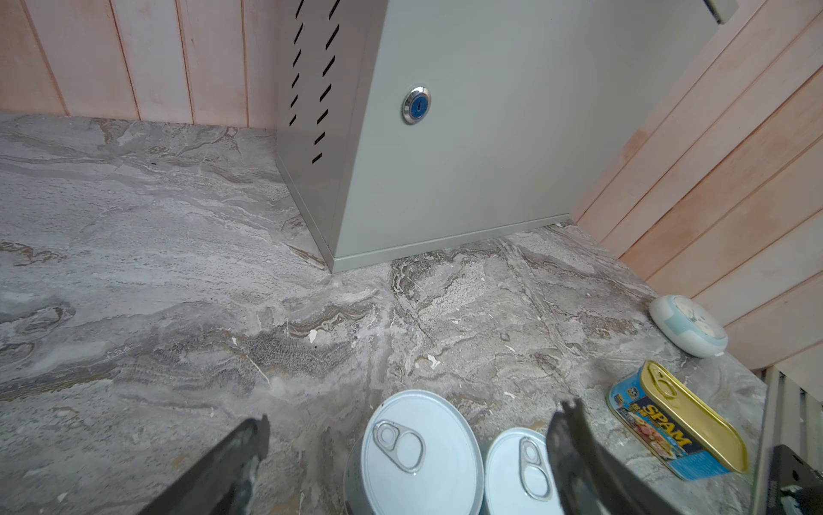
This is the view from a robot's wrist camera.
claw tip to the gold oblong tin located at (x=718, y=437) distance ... 36.7 centimeters
